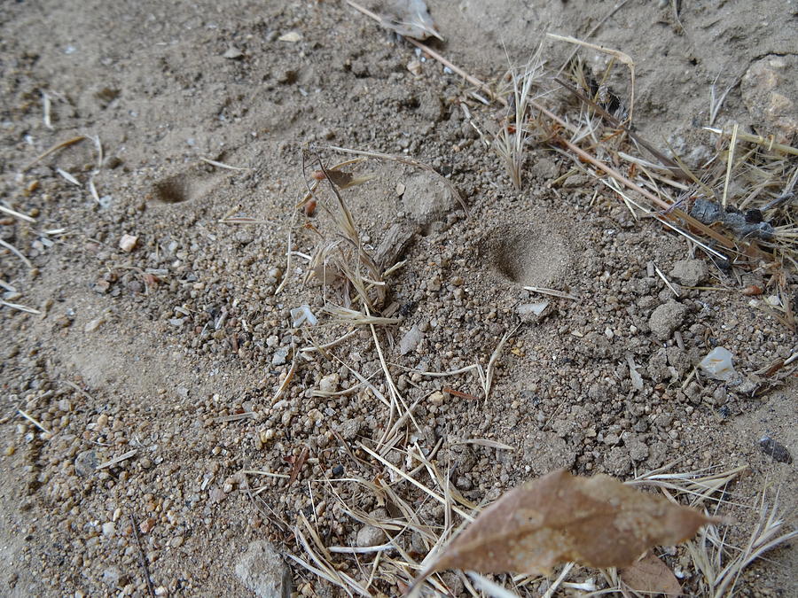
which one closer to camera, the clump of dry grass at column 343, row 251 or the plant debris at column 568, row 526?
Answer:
plant debris
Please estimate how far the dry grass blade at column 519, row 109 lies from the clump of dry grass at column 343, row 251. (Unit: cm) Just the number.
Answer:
9.0
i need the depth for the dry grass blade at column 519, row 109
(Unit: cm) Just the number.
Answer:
25.1
